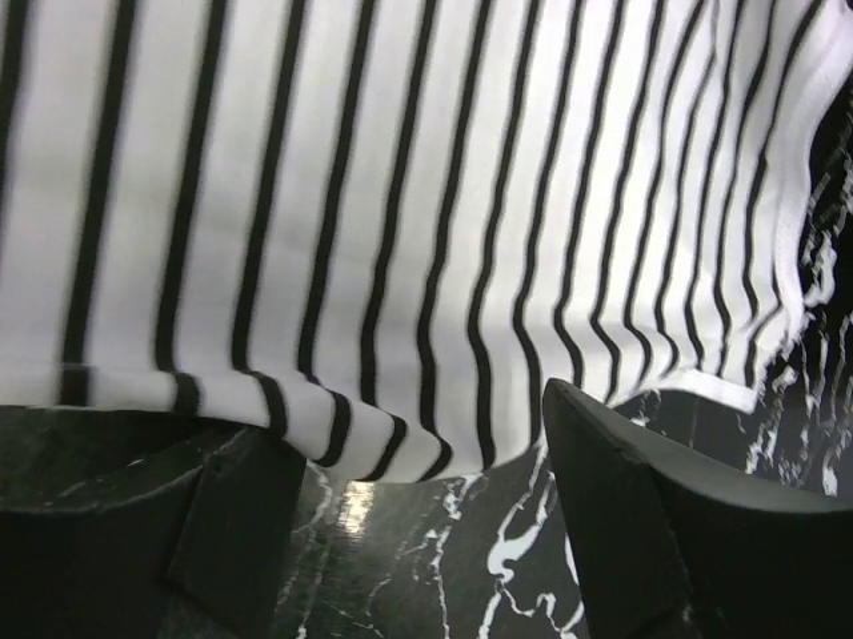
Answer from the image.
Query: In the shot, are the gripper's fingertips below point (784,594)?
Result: no
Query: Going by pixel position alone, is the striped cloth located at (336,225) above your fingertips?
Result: yes
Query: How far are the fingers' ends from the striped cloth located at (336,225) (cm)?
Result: 5.5
